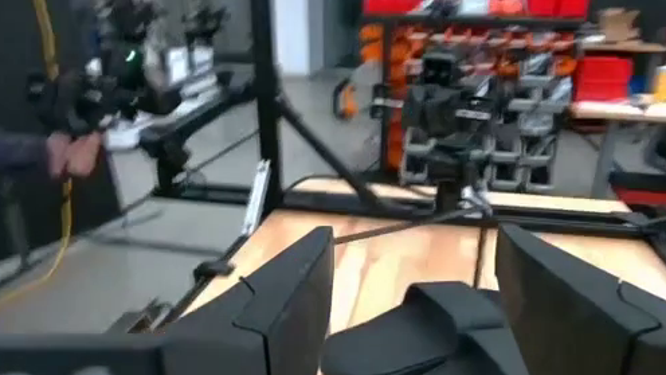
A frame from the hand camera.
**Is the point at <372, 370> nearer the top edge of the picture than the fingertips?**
No.

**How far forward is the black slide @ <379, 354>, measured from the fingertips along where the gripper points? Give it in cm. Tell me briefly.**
About 23.7 cm along the axis.

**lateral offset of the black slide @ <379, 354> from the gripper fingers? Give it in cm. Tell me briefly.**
My estimate is 0.3 cm to the left.

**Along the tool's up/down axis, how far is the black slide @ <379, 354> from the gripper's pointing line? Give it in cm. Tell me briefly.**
A correction of 26.1 cm down.

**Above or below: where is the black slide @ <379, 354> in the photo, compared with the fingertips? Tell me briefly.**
In the photo, the black slide @ <379, 354> is below the fingertips.

